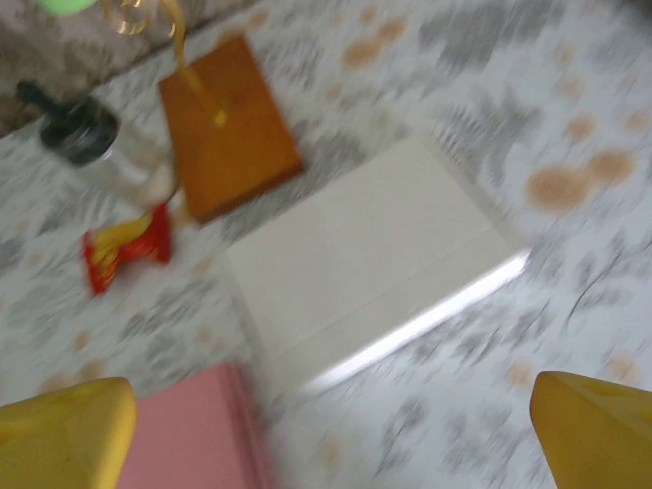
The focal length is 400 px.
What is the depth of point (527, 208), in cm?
30.0
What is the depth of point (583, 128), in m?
0.311
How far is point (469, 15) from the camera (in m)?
0.391
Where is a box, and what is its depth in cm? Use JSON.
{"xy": [194, 433], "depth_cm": 27.5}
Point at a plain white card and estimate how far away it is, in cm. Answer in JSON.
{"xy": [367, 265], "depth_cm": 28.6}
